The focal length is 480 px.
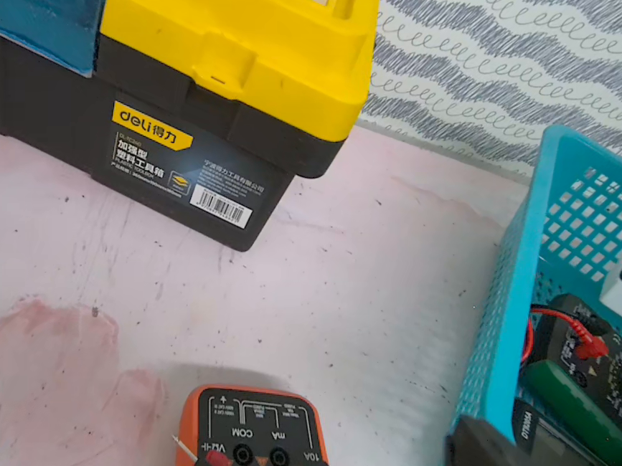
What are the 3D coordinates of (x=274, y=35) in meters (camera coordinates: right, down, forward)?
(-0.020, -0.094, 0.237)

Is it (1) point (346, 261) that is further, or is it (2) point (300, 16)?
(1) point (346, 261)

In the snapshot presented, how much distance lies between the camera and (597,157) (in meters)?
0.468

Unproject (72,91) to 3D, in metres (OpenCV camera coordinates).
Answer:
(-0.152, -0.084, 0.278)

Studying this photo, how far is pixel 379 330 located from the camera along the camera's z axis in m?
0.379

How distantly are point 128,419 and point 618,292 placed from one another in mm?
294

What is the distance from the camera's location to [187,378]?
0.955 ft

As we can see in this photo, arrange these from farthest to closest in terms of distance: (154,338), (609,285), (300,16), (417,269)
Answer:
(417,269) → (609,285) → (154,338) → (300,16)

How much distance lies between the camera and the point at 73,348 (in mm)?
269

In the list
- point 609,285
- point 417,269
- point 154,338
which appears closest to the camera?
point 154,338

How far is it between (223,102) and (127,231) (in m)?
0.127

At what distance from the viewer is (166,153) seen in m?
0.302

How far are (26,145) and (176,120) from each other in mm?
141

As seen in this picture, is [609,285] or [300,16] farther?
[609,285]

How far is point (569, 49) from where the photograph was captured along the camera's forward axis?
0.529m

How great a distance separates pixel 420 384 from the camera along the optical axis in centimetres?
36.7

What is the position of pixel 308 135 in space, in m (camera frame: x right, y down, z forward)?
(-0.004, -0.050, 0.261)

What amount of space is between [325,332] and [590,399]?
16.6 centimetres

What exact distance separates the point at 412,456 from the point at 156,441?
16.0 cm

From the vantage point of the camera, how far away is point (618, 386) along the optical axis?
37.1 centimetres

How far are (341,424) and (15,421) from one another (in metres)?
0.188

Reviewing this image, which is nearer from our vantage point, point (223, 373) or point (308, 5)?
point (308, 5)

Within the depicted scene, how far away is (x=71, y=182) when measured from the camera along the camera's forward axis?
1.081 ft
